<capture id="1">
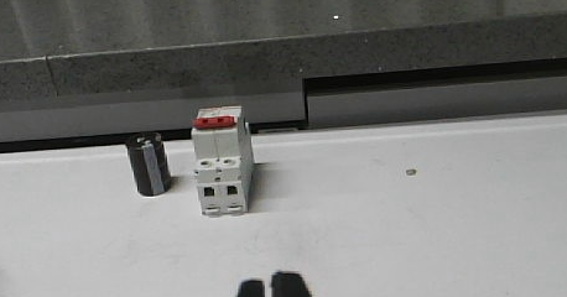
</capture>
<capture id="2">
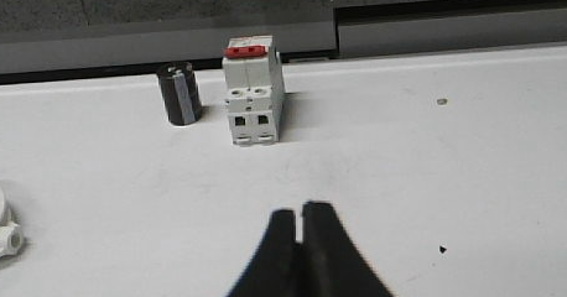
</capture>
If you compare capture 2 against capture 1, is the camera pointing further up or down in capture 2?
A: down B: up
A
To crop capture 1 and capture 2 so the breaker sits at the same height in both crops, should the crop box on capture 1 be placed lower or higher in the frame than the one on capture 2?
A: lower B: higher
A
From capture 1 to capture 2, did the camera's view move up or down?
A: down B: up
A
